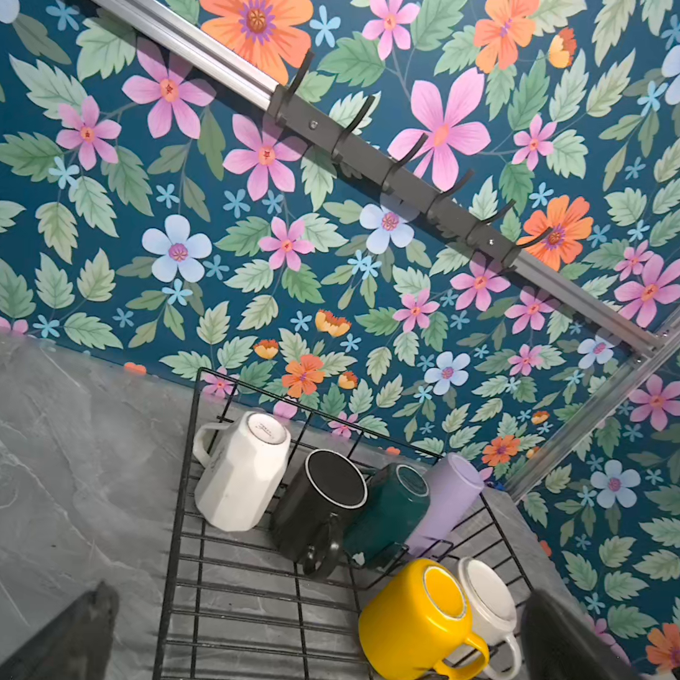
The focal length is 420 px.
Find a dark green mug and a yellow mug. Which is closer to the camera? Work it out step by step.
Dark green mug: at (398, 490), depth ≈ 48.5 cm
Yellow mug: at (414, 623), depth ≈ 39.2 cm
Comparison: 39.2 < 48.5
Answer: yellow mug
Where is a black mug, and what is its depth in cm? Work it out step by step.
Location: (323, 501)
Opposite edges: (283, 497), (348, 526)
Size in the image = √((348 − 283)² + (526 − 497)²) = 71 px
Physical size ≈ 8.0 cm
Depth = focal length × physical size / size in the image = 420 × 8.0 / 71 = 47.3 cm
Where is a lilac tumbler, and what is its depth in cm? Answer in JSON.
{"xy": [455, 485], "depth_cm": 54.5}
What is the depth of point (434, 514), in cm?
55.6
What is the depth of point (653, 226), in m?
0.67
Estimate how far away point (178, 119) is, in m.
0.49
